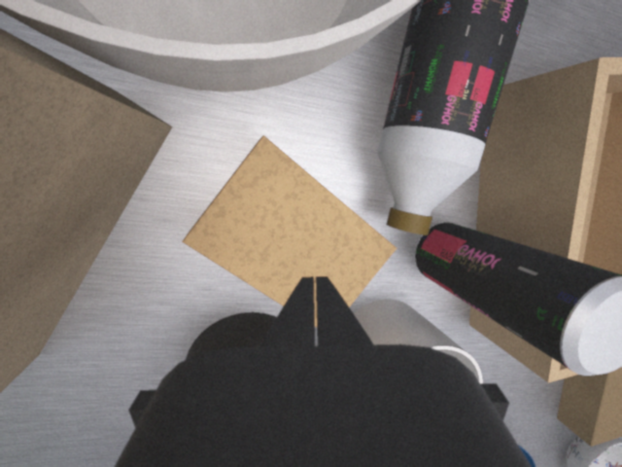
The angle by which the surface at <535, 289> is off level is 90°.
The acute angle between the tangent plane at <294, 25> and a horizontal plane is 0°.
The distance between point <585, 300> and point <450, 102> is 0.12 m.
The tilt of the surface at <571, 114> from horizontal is 90°.
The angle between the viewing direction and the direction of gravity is 19°.
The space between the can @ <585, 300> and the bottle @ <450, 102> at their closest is 0.02 m.
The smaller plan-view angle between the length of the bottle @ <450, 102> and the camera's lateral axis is 78°.
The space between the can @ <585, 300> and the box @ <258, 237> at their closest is 0.04 m.
